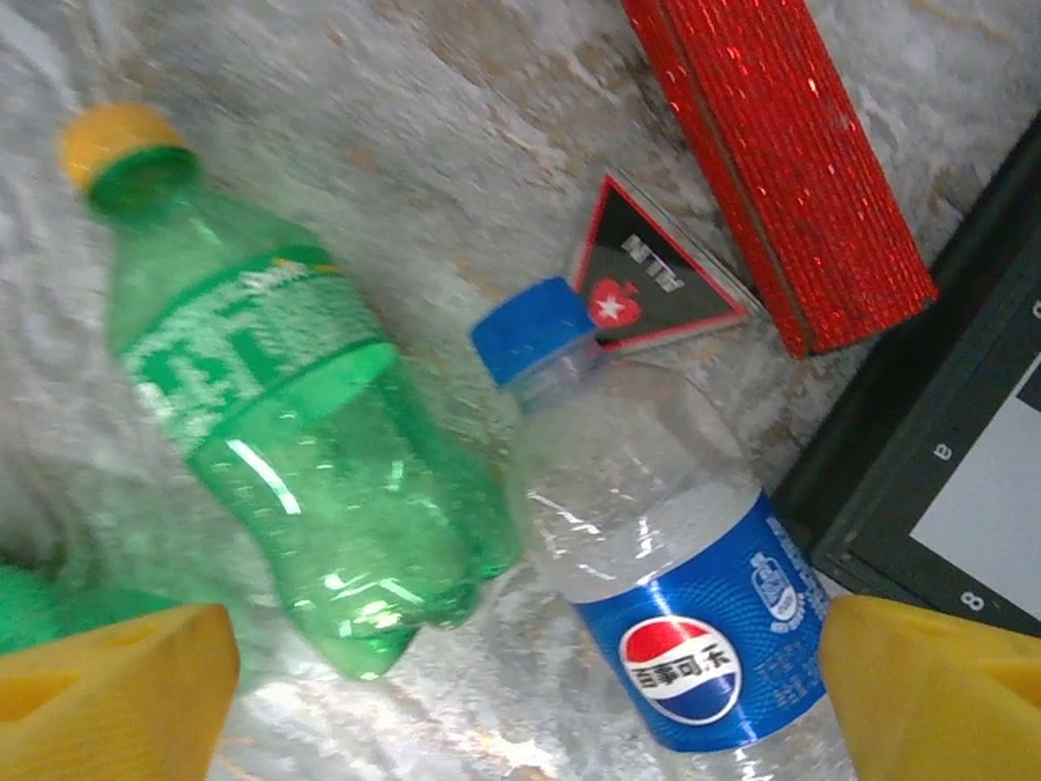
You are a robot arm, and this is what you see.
Locate the blue-capped bottle seen at (638, 500) first; is the green bottle seen at (262, 365) on its left or right side in the image? left
To get to the green bottle seen at (262, 365), what vertical direction in the photo does the blue-capped bottle seen at (638, 500) need to move in? up
In the robot's view, is the green bottle seen at (262, 365) wider than 13 cm? True or false? false
Keeping the green bottle seen at (262, 365) where it is, which way must the glittery red cylinder be moved to reach it, right or left? left
Which way along the image's horizontal axis does the blue-capped bottle seen at (638, 500) need to go to meet the yellow cap seen at (106, 134)? Reply with left or right. left
Down or up in the picture: which way must the blue-capped bottle seen at (638, 500) go to end up at the glittery red cylinder? up
